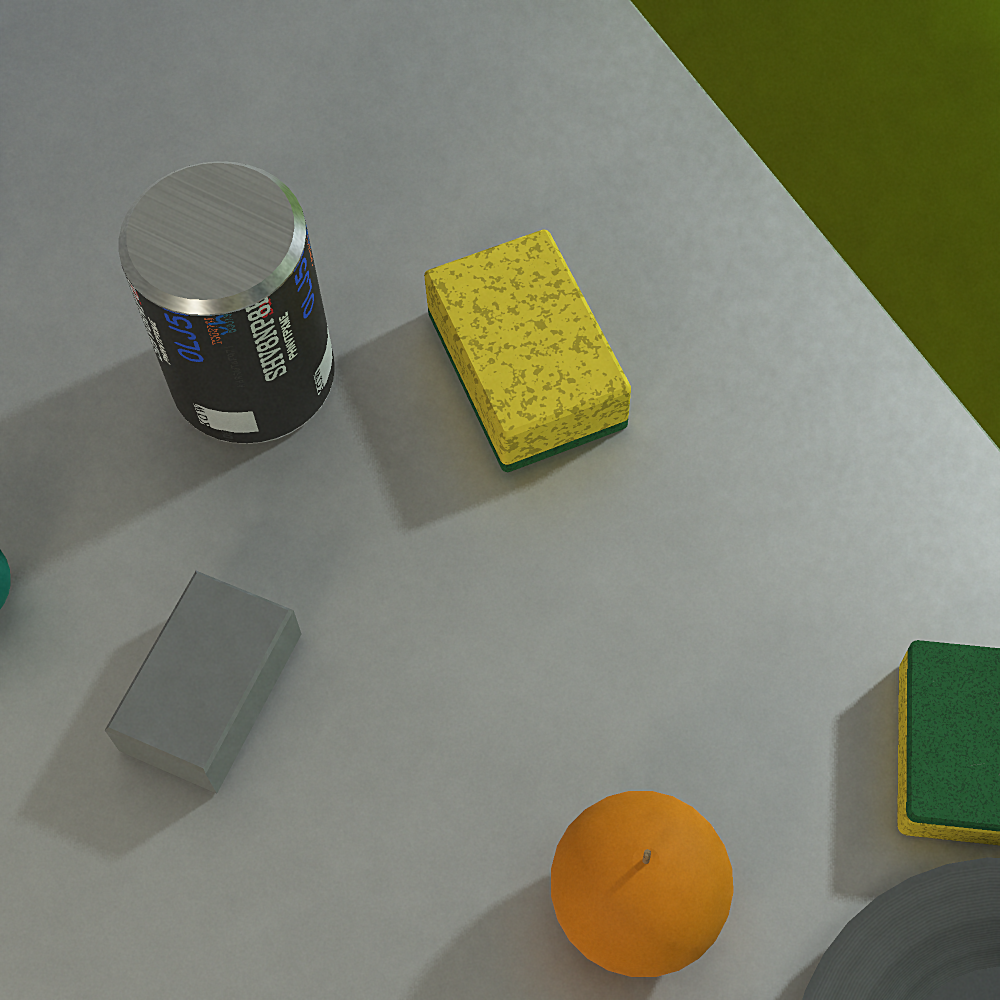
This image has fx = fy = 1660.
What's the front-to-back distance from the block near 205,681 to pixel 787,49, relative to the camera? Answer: About 63.8 cm
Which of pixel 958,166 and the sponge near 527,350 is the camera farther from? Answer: Pixel 958,166
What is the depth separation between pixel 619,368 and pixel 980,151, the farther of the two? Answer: About 41.3 cm
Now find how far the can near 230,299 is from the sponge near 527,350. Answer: About 13.8 cm
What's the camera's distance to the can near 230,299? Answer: About 63.7 cm
